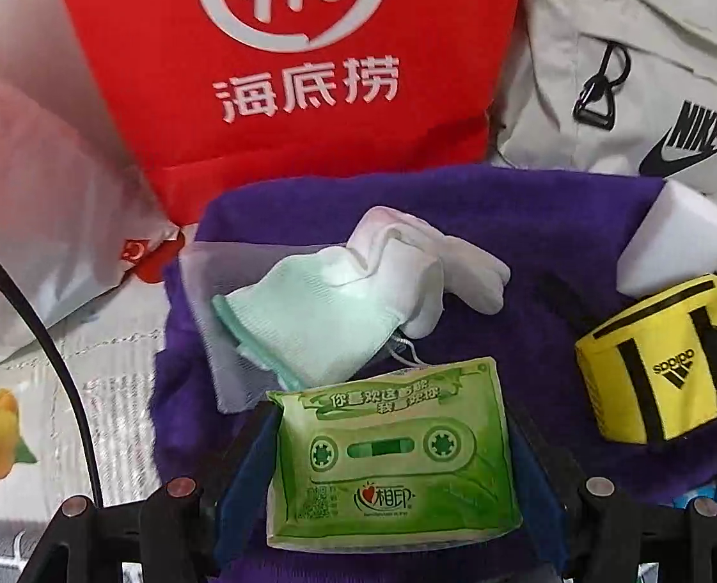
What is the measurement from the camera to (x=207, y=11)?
0.450 ft

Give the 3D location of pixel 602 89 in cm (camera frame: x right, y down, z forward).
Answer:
(15.9, -13.7, 19.9)

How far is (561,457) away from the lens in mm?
79

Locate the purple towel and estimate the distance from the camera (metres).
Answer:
(556, 221), 0.242 metres

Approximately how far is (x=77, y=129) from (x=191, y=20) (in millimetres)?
111

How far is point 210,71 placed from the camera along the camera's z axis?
0.165 meters

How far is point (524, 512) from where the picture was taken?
0.082 m

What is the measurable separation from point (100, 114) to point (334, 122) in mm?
151

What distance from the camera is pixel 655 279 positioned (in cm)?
19.3

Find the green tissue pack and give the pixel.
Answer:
(392, 454)

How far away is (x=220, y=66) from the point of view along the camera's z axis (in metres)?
0.164

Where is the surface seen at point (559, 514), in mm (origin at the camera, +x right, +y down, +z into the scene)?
(40, 45, 62)

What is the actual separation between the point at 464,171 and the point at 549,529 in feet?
0.675

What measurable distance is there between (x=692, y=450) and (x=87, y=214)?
0.369 m

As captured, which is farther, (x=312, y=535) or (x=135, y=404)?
(x=135, y=404)

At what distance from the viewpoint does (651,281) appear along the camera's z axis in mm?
196

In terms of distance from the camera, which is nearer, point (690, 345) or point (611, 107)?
point (690, 345)

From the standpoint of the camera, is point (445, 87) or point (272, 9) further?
point (445, 87)

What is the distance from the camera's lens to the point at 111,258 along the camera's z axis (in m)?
0.220
